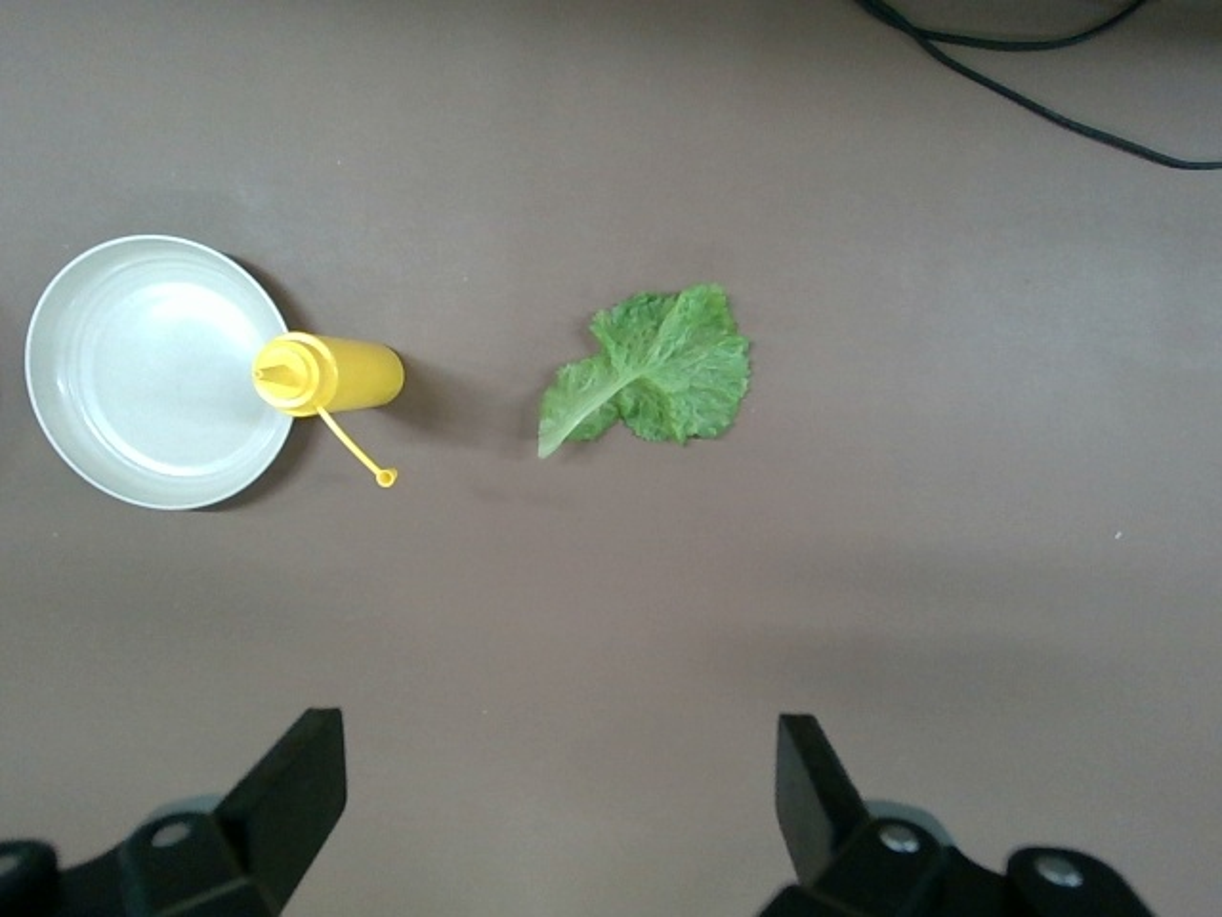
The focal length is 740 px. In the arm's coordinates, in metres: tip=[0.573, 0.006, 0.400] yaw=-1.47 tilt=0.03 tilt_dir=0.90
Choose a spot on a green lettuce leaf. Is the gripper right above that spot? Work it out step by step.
Green lettuce leaf: at (669, 373)
Going straight down, the gripper lands at: (606, 488)
Error right in the picture ≈ 0.047 m
Error up in the picture ≈ 0.087 m
Picture right, in the arm's axes = (cos(yaw), sin(yaw)) = (cos(-1.47), sin(-1.47)) = (0.101, -0.995)
Picture up, in the arm's axes = (-sin(yaw), cos(yaw)) = (0.995, 0.101)
Move = error right × picture right + error up × picture up = 0.047 × (0.101, -0.995) + 0.087 × (0.995, 0.101) = (0.091, -0.038) m
Goal = tip + move = (0.573, 0.006) + (0.091, -0.038) = (0.664, -0.032) m
Length of the move = √(0.091² + (-0.038)²) = 0.099 m
Lined up (within 0.02 m)? 0.099 ≥ 0.02, so no
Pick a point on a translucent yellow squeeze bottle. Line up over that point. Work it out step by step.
Translucent yellow squeeze bottle: at (308, 373)
Going straight down, the gripper lands at: (606, 488)
Error right in the picture ≈ -0.158 m
Error up in the picture ≈ 0.087 m
Picture right, in the arm's axes = (cos(yaw), sin(yaw)) = (cos(-1.47), sin(-1.47)) = (0.101, -0.995)
Picture up, in the arm's axes = (-sin(yaw), cos(yaw)) = (0.995, 0.101)
Move = error right × picture right + error up × picture up = -0.158 × (0.101, -0.995) + 0.087 × (0.995, 0.101) = (0.071, 0.166) m
Goal = tip + move = (0.573, 0.006) + (0.071, 0.166) = (0.644, 0.172) m
Length of the move = √(0.071² + 0.166²) = 0.181 m
Lined up before moving (within 0.02 m)? 0.181 ≥ 0.02, so no
